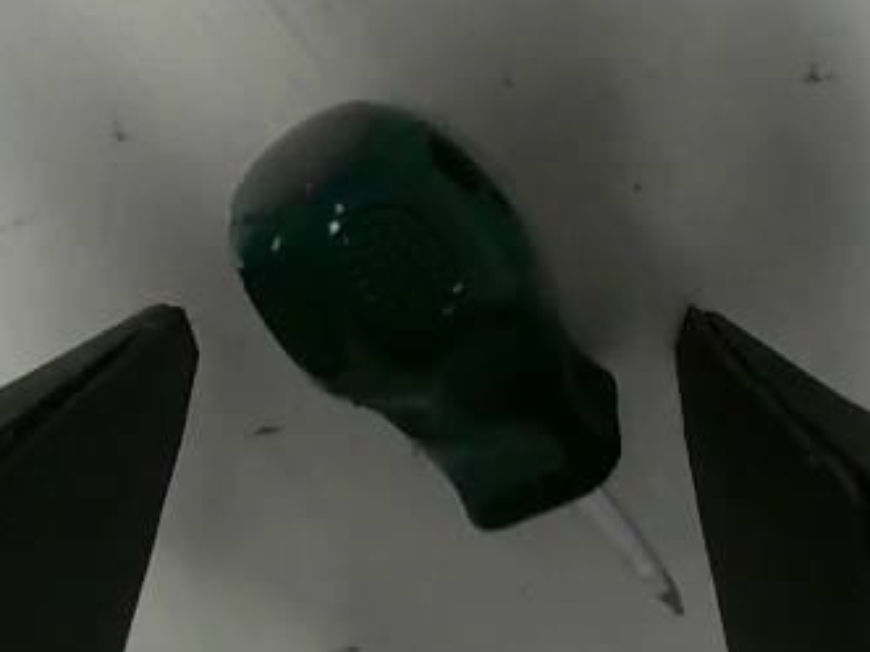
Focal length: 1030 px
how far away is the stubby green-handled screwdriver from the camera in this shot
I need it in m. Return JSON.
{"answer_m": 0.119}
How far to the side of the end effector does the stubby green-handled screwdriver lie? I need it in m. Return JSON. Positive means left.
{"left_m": 0.004}
